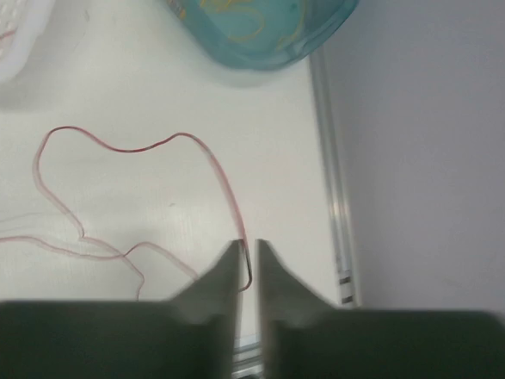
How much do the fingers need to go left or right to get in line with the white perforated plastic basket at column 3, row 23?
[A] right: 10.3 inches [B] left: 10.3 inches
[B] left: 10.3 inches
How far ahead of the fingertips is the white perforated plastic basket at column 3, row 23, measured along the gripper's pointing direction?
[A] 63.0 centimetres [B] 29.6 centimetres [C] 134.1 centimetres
[B] 29.6 centimetres
